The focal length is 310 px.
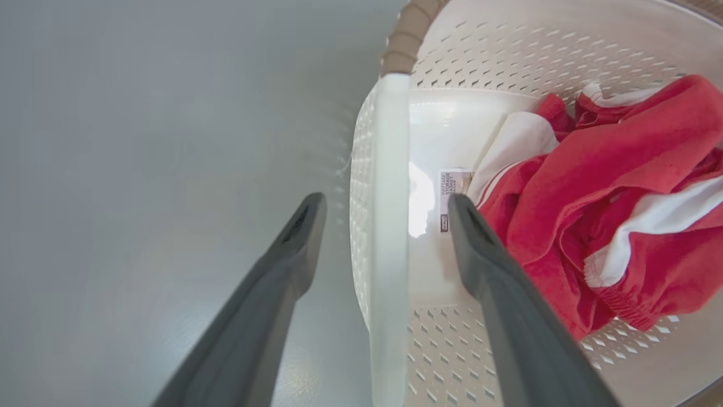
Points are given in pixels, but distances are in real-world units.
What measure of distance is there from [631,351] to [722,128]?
15.0 centimetres

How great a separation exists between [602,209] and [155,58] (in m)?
0.292

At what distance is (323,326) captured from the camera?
25.8 cm

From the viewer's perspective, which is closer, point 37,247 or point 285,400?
point 37,247

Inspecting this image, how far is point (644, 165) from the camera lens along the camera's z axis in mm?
156

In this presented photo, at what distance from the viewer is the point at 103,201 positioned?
0.660ft

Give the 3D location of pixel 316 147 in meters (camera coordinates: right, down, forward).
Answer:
(-0.033, -0.042, 0.234)

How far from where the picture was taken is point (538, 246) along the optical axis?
17.7 cm

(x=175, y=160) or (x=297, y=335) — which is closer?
(x=175, y=160)

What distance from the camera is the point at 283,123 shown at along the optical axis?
22.5cm

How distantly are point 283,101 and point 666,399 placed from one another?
304mm

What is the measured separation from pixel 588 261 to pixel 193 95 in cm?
27.2

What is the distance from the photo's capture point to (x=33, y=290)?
197 mm

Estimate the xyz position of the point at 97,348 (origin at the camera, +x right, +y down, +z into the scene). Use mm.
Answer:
(-177, 97, 213)

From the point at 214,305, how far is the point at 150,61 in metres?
0.171

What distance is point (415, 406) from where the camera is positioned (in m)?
0.160

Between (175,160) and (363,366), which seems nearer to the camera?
(175,160)

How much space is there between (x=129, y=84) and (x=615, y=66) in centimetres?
32.1

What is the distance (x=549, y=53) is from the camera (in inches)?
7.12

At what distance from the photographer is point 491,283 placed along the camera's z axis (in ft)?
0.243

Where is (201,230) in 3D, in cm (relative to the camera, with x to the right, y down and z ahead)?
(-11.1, 1.8, 22.1)
